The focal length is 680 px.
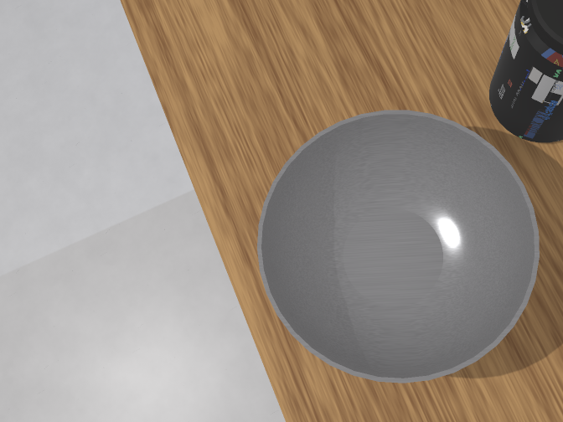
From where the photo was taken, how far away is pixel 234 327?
1.248 m

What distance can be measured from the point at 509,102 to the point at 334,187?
140 mm

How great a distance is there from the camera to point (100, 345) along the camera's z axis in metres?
1.277

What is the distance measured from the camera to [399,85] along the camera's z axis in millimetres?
560

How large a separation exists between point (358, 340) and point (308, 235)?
87 millimetres

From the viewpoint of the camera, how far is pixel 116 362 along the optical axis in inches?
49.80

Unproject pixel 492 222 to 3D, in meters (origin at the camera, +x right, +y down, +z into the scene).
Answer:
(0.151, 0.008, 0.495)

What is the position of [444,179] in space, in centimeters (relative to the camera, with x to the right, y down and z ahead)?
(12.2, -2.3, 51.4)

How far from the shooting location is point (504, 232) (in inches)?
19.06

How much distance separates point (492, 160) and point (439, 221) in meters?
0.072

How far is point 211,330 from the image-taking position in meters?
1.253

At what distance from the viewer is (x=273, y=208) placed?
48.9 centimetres

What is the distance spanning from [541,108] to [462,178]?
7.4 centimetres

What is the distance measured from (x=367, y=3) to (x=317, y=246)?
214 millimetres

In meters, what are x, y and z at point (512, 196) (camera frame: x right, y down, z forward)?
(0.158, -0.010, 0.471)

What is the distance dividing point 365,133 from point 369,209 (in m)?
0.066

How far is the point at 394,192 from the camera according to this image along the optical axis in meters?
0.533

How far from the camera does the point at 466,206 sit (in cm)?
51.1
